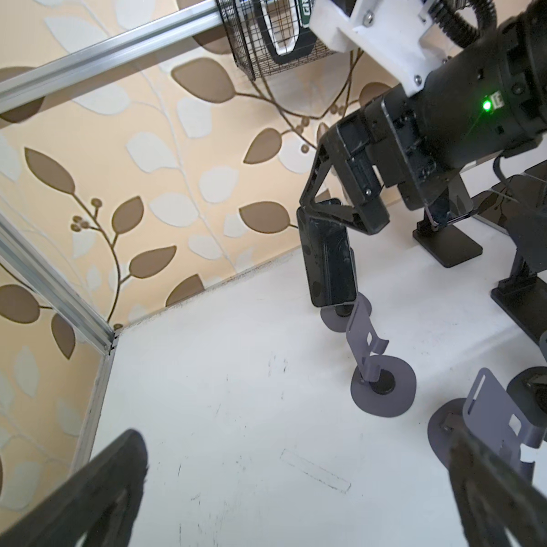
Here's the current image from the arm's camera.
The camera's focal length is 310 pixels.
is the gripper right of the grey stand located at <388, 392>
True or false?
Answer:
False.
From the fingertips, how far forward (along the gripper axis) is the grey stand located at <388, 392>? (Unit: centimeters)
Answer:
22.3 centimeters.
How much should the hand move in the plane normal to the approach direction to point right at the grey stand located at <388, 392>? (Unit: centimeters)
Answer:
Right: 11.9 centimeters, down: 21.6 centimeters.
